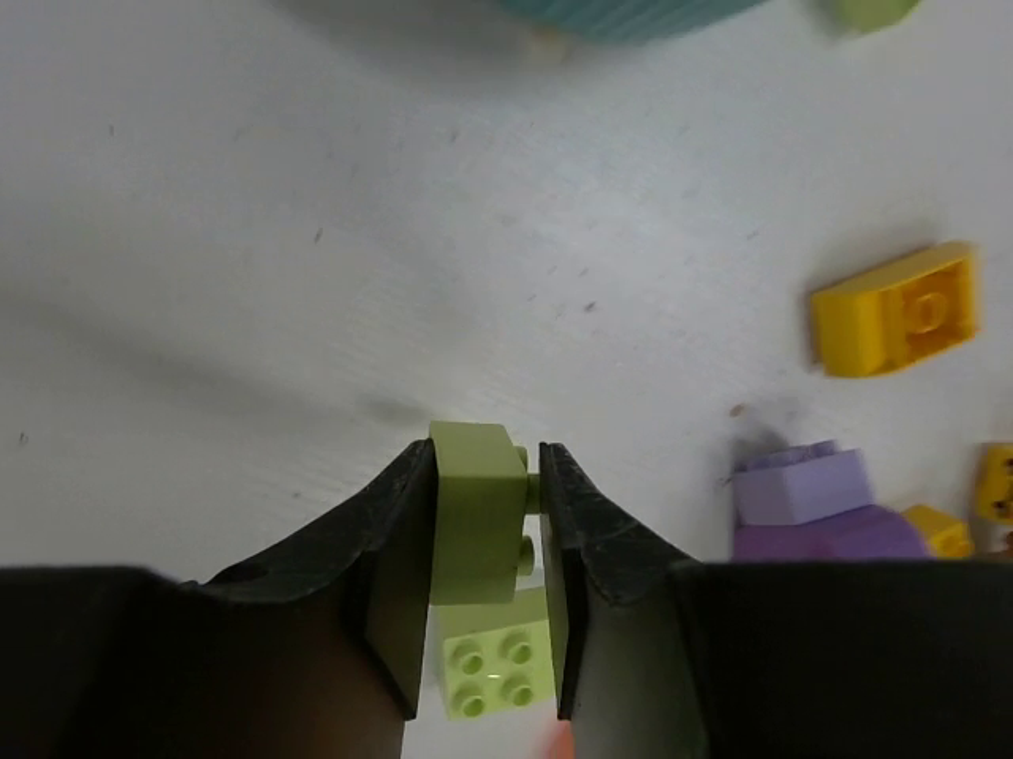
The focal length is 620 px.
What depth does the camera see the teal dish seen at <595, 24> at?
15.6cm

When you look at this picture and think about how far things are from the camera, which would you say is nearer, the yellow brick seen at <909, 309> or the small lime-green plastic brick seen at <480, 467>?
the small lime-green plastic brick

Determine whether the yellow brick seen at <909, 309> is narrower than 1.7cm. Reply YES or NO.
NO

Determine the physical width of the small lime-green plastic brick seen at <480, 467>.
1.9cm

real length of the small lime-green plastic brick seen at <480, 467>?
4.4cm

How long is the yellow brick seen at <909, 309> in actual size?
5.6cm

